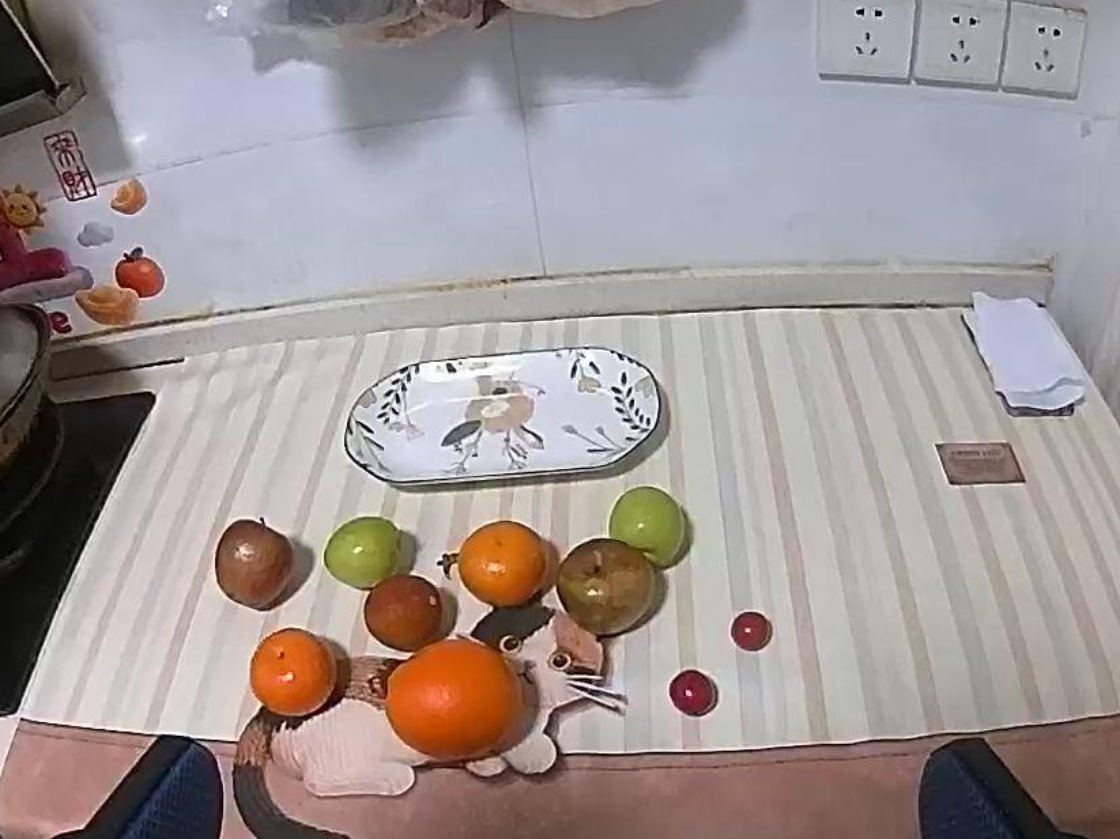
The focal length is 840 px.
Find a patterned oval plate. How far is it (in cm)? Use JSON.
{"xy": [579, 409], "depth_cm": 74.4}
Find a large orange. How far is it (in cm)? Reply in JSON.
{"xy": [451, 698], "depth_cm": 49.9}
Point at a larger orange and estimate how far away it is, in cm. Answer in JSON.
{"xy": [291, 668], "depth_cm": 55.0}
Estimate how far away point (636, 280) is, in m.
0.821
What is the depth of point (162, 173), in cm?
72.6
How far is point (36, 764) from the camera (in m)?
0.549
